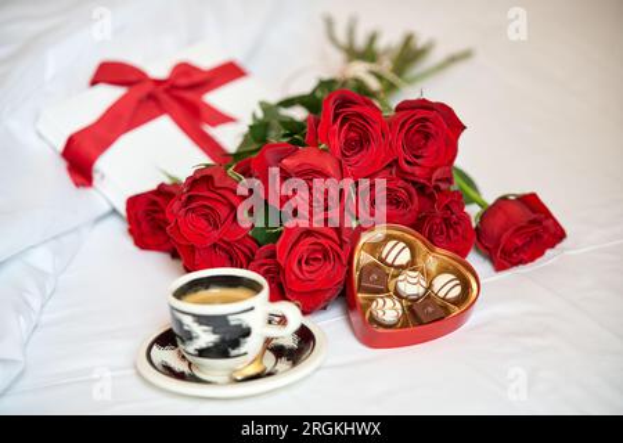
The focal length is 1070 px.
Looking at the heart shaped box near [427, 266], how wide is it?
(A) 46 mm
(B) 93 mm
B
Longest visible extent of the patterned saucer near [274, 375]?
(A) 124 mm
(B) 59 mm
A
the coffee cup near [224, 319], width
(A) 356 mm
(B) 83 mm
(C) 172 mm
B
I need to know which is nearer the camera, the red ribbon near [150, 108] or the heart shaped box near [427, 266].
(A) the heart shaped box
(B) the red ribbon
A
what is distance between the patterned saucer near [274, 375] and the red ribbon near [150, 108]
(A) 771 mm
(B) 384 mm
B
